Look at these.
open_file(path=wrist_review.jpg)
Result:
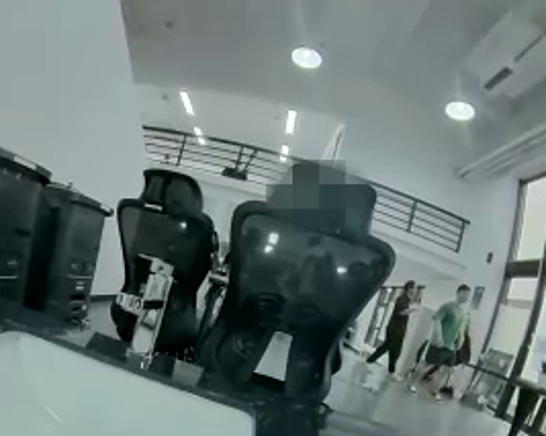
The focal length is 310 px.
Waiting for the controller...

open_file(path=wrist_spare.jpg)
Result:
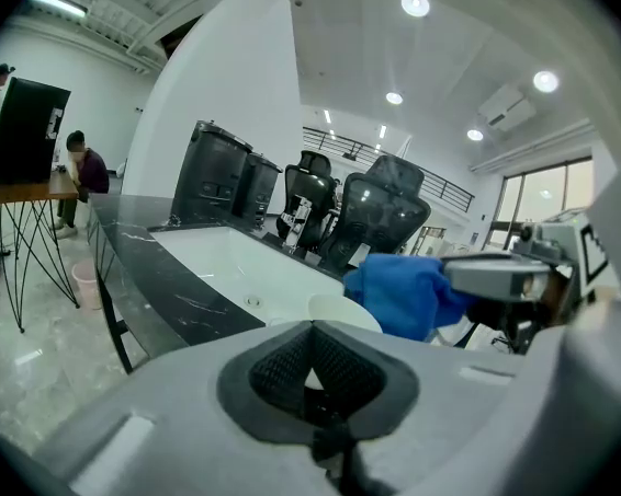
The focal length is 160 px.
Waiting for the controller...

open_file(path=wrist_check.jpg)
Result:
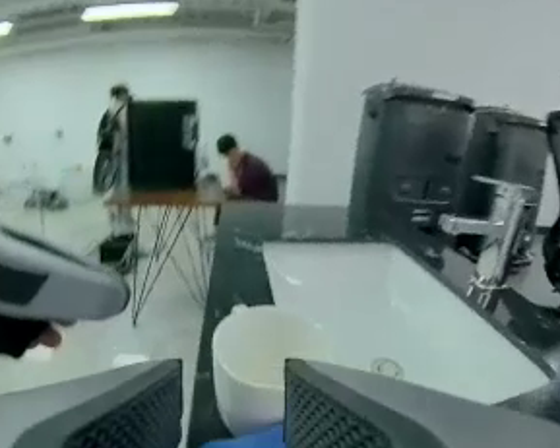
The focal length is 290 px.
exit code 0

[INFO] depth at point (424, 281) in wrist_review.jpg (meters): 6.41
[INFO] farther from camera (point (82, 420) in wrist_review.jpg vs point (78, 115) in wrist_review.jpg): point (78, 115) in wrist_review.jpg
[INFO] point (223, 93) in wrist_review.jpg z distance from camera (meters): 6.28
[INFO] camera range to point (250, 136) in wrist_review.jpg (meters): 6.66
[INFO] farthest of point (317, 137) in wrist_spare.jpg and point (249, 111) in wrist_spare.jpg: point (317, 137) in wrist_spare.jpg
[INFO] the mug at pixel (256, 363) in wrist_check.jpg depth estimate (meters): 0.21
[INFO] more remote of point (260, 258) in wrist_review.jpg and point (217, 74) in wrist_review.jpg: point (217, 74) in wrist_review.jpg
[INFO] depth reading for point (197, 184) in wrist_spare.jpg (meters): 1.07
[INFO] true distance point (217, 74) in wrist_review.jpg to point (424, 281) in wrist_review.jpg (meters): 5.77
